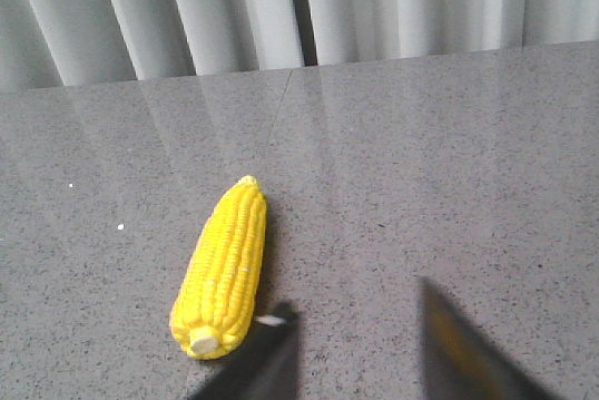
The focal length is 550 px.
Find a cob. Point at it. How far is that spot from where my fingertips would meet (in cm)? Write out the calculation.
Where the fingertips would meet: at (366, 339), depth: about 11.7 cm
Cob: at (212, 313), depth: about 33.1 cm
Forward = object depth - fingertip depth = 33.1 - 11.7 = 21.4 cm
Right of the fingertips: about -8.8 cm
Down from the fingertips: about 4.3 cm
Straight-line distance = sqrt(forward^2 + right^2 + down^2) = sqrt(21.4^2 + (-8.8)^2 + 4.3^2) = 23.5 cm
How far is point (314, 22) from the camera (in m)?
0.73
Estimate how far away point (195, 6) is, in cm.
71.9
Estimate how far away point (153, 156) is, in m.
0.58
